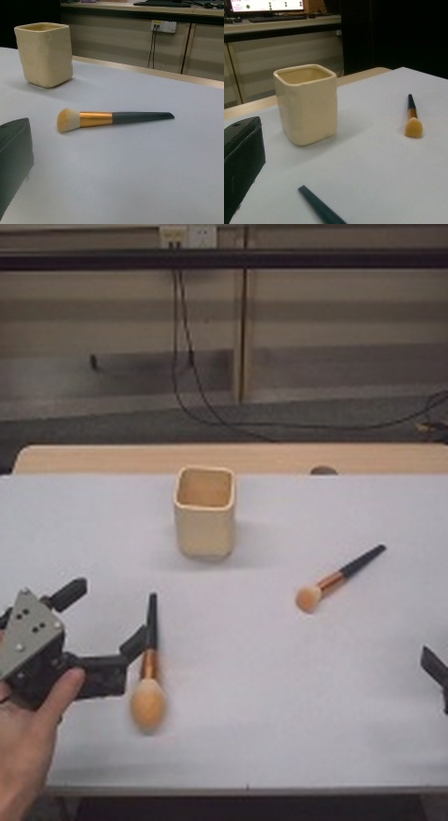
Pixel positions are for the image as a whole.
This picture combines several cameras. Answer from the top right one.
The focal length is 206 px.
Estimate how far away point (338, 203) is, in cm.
23.9
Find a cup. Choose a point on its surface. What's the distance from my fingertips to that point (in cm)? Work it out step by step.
Where the fingertips would meet: pixel (356, 124), depth ≈ 11.4 cm
Cup: pixel (305, 103), depth ≈ 29.1 cm
Ahead = object depth - fingertip depth = 29.1 - 11.4 = 17.7 cm
Right of the fingertips ≈ -5.6 cm
Down from the fingertips ≈ -1.8 cm
Total distance = √(ahead² + right² + down²) = √(17.7² + (-5.6)² + (-1.8)²) = 18.7 cm
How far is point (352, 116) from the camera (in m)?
0.41
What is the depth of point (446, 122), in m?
0.39
